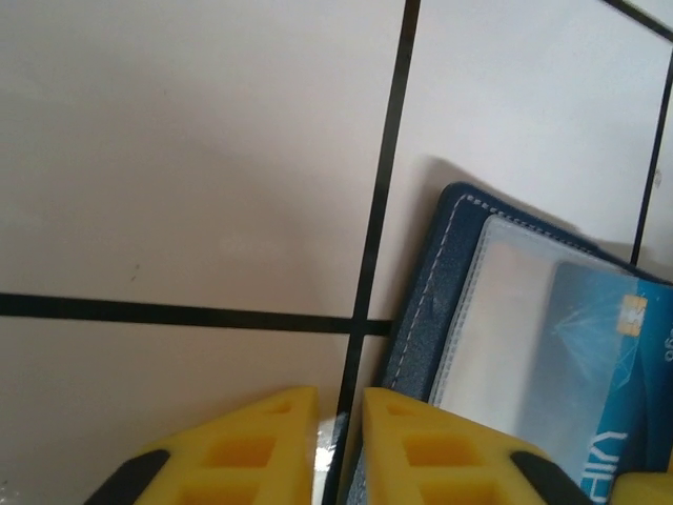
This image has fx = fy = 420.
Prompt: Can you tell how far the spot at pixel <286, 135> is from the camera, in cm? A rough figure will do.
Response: about 8 centimeters

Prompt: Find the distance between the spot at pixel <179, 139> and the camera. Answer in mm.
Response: about 77 millimeters

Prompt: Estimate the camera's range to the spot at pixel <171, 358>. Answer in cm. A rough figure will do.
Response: about 8 centimeters

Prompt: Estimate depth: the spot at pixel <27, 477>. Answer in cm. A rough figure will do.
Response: about 7 centimeters

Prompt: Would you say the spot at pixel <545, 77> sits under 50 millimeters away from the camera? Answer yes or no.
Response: no

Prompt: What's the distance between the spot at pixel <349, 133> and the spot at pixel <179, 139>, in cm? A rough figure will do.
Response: about 4 centimeters

